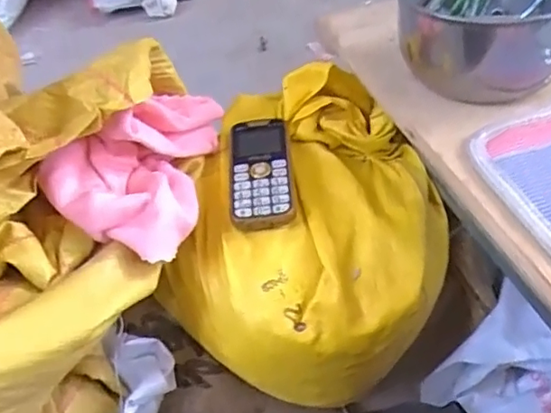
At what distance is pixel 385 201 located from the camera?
0.523 metres

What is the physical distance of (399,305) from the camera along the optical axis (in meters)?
0.475

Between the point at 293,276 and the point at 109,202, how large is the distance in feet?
0.538

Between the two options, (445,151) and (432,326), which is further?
(432,326)

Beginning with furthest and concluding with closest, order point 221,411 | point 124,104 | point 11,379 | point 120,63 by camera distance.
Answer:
1. point 221,411
2. point 120,63
3. point 124,104
4. point 11,379

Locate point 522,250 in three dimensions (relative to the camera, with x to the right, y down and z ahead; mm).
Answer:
(172, 31, 388)

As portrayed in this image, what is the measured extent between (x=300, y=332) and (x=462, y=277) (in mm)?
200

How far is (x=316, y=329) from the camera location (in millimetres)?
472

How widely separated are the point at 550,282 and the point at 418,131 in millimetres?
182

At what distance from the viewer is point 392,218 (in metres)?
0.515

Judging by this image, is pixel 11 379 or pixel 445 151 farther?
pixel 445 151

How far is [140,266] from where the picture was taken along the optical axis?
468 millimetres

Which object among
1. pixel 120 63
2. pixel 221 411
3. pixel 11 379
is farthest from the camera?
pixel 221 411

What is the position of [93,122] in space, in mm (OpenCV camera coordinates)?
(-145, -67, 455)

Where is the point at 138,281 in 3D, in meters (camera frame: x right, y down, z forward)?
(-0.109, 0.059, 0.463)

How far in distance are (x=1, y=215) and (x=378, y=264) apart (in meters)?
0.315

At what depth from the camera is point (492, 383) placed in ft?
1.959

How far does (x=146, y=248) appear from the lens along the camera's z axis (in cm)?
46.4

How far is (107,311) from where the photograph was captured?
443mm

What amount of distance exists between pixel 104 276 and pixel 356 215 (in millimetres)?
222

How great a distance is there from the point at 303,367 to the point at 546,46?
0.340 metres

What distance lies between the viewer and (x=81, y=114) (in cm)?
45.5
